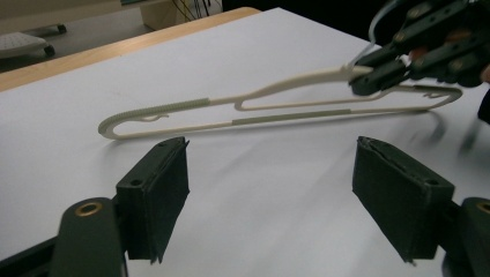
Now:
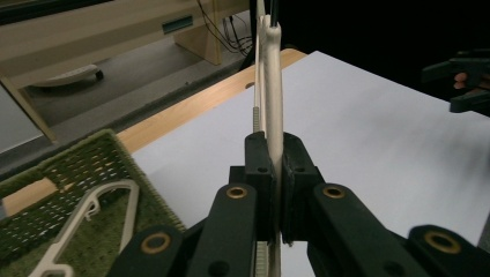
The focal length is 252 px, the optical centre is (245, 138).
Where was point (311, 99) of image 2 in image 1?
[256, 54]
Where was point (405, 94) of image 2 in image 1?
hidden
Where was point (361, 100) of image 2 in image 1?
[321, 58]
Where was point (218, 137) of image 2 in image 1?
[110, 90]
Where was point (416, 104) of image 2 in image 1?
hidden
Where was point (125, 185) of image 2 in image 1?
out of view
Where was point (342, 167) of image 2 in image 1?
[280, 134]
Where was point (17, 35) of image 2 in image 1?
out of view
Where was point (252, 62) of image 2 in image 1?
hidden
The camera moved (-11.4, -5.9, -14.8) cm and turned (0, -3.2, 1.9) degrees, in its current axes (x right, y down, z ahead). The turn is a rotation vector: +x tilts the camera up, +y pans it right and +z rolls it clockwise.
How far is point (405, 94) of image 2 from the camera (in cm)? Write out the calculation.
Same point in image 1: hidden, so can't triangulate
Depth by eye: about 59.8 cm
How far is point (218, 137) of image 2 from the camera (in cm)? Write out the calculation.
Same point in image 1: (110, 90)
Lens distortion: small
Corrected for the turn = (110, 90) rotated by (0, 3.2, -1.9) degrees = (126, 95)
Parallax in x = 126 - 218 = -92 px
Pixels from centre = 126 - 245 = -119 px
Depth = (focal length * move right - pixels from centre * move ahead) / parallax = (252 * (-11.4) - (-119) * (-14.8)) / (-92) = (-2872.8 - 1761.2) / (-92) = -4634 / (-92) = 50.4 cm
